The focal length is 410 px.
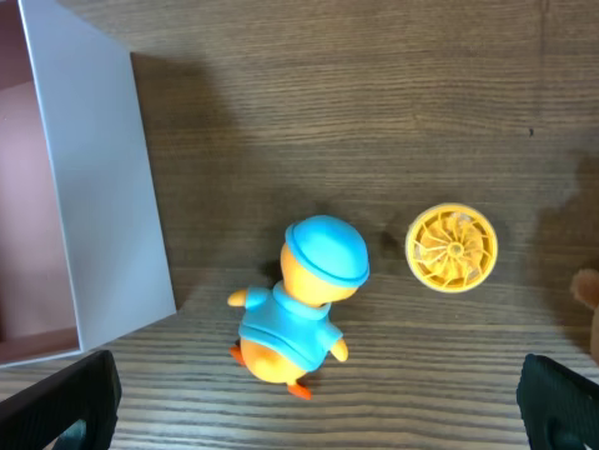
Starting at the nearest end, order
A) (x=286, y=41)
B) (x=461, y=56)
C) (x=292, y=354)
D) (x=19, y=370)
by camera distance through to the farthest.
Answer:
1. (x=292, y=354)
2. (x=461, y=56)
3. (x=286, y=41)
4. (x=19, y=370)

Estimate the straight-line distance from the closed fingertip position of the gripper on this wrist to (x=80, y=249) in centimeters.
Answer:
16.2

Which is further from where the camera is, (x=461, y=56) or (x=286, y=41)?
(x=286, y=41)

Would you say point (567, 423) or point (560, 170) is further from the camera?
point (560, 170)

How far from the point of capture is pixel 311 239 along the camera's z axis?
0.220 m

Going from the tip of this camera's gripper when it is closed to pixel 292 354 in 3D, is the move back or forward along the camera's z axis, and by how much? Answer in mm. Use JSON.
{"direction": "forward", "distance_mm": 130}

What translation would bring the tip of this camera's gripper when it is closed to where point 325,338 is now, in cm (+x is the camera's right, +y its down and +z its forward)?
(1.0, 3.1, 13.9)

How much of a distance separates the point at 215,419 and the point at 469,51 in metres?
0.296

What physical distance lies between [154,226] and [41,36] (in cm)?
12.3

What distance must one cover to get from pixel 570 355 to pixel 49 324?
1.165 feet

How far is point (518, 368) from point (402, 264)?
0.095 m

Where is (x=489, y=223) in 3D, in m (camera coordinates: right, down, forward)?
(0.118, -0.001, 0.245)

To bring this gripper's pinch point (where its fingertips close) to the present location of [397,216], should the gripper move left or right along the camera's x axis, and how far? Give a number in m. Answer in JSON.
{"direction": "right", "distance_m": 0.058}

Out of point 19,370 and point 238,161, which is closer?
point 238,161

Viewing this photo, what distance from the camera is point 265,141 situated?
27.4 cm

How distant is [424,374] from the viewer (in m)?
0.253

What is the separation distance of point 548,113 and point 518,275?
101 millimetres

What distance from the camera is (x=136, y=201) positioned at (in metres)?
0.265

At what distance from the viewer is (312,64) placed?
26.8 cm

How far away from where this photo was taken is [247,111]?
0.277 meters

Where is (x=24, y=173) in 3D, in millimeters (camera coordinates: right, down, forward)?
(-203, -38, 309)

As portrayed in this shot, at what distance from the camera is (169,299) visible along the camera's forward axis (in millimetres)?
282

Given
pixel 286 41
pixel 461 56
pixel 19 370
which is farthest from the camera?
pixel 19 370

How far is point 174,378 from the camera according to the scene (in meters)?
0.289

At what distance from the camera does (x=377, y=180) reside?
0.849ft

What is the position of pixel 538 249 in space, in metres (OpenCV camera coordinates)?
(0.147, 0.015, 0.239)

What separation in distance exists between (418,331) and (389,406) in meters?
0.052
